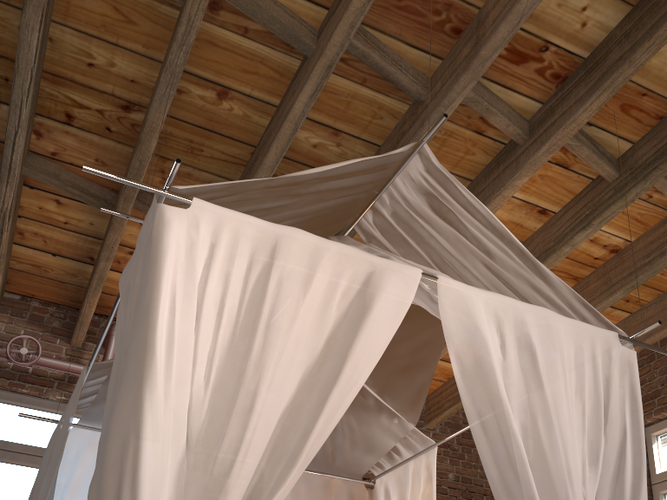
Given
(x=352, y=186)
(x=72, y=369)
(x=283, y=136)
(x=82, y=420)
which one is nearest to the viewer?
(x=352, y=186)

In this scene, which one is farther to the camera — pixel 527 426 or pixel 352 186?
pixel 352 186

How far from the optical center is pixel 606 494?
245 cm

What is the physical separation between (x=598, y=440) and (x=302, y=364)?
1.10 m

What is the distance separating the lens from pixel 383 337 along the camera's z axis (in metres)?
2.38

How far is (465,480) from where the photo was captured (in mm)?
6330

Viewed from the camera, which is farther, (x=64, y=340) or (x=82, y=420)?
(x=64, y=340)

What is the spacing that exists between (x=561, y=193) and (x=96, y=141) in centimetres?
260

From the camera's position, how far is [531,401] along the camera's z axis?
248 cm

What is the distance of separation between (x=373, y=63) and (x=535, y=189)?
53.0 inches

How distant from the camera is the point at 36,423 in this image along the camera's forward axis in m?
5.28

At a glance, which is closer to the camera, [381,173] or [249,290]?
[249,290]

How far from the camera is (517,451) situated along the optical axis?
2314mm

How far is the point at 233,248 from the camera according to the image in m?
2.29

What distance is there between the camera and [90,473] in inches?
155

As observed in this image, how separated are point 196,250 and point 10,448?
363 cm

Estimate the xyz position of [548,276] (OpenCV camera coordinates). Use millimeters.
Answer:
(819, 102, 2872)

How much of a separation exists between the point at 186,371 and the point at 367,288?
639 millimetres

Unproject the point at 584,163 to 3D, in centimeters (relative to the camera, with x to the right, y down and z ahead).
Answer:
(136, -47, 415)

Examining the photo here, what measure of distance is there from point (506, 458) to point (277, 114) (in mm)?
2230

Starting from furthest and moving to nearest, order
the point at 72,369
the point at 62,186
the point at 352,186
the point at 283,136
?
the point at 72,369 → the point at 62,186 → the point at 283,136 → the point at 352,186

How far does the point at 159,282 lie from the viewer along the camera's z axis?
2082 millimetres

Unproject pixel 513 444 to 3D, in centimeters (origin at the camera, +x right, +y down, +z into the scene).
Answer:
(56, 61, 233)
